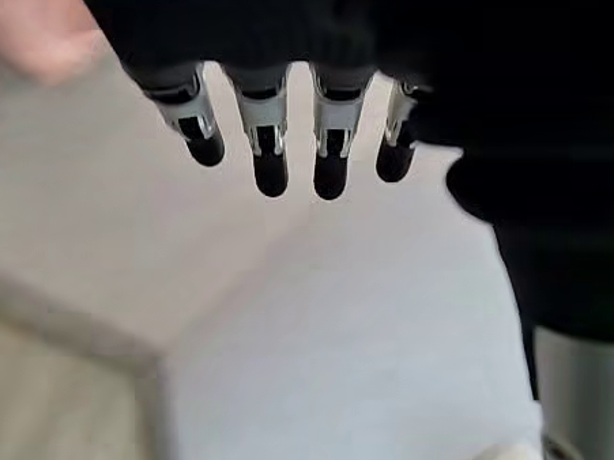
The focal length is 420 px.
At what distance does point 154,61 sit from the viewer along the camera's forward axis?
0.266 feet

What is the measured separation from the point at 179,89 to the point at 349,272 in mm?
1112

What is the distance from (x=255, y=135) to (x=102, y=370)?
1161 millimetres

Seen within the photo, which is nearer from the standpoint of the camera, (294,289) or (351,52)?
(351,52)

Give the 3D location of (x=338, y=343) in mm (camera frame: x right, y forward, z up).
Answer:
(79, 1049, -289)

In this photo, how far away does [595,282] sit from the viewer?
7.0 centimetres

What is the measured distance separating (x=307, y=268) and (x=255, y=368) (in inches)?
13.37

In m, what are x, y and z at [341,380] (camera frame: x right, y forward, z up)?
(0.080, 0.970, -0.356)

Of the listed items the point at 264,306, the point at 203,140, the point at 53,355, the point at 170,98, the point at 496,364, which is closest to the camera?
the point at 170,98

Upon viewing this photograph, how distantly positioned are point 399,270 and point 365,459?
0.478 metres

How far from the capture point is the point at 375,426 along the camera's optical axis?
84.9cm

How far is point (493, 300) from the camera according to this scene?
90.4cm

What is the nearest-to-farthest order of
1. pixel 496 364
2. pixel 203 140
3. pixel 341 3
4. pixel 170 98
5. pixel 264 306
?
pixel 341 3
pixel 170 98
pixel 203 140
pixel 496 364
pixel 264 306

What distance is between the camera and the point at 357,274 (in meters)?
1.180

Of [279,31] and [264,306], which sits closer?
[279,31]

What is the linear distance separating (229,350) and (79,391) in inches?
15.83

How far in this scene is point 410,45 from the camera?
0.065 meters

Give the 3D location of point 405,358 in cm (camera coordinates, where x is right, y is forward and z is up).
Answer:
(21.9, 92.1, -28.8)

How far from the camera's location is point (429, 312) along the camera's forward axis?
97.0 cm

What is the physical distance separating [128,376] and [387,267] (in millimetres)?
781

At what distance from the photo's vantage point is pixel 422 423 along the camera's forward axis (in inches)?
31.57

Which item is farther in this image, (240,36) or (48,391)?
(48,391)

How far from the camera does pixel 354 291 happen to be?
1.138 m
